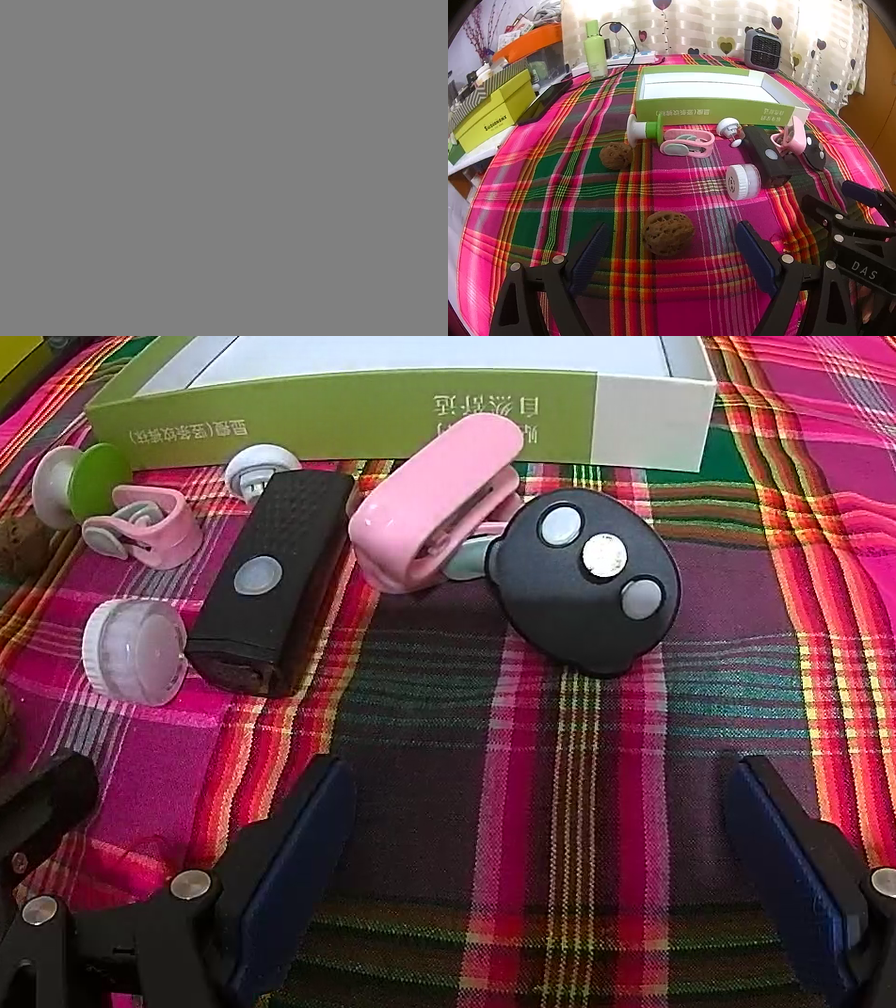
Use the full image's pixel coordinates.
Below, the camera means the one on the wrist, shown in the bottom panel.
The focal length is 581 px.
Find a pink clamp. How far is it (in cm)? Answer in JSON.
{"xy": [435, 521], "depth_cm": 12.4}
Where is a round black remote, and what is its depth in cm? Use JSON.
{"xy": [586, 578], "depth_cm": 13.7}
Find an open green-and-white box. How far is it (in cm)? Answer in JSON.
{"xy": [351, 418], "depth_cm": 18.0}
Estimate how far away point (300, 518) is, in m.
0.144
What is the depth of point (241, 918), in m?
0.064
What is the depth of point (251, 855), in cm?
7.6
